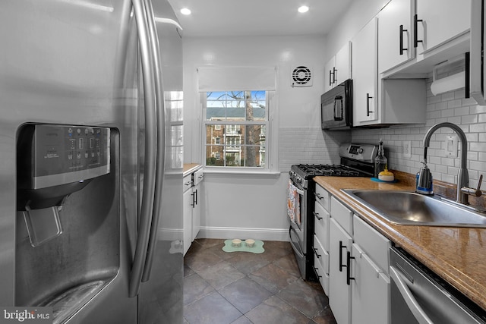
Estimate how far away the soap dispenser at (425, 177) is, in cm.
158.9
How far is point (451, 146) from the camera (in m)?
1.601
